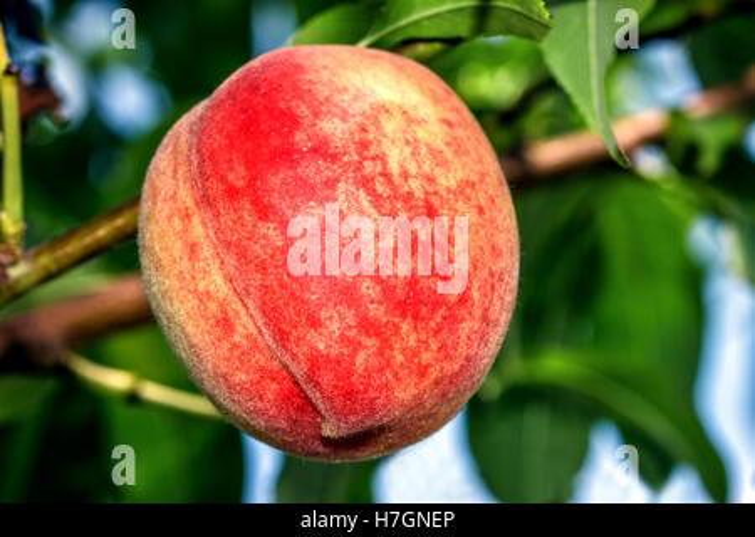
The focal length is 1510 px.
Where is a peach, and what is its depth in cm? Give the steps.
Location: (328, 311)
Edge pixels: (291, 49), (371, 455)
Apparent size = sqrt((371 - 291)^2 + (455 - 49)^2) = 414 px
True size ≈ 7.2 cm
Distance from the camera = focal length * true size / apparent size = 1510 * 7.2 / 414 = 26.3 cm
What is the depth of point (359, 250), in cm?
25.5
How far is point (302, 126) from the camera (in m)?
0.261
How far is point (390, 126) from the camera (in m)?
0.264
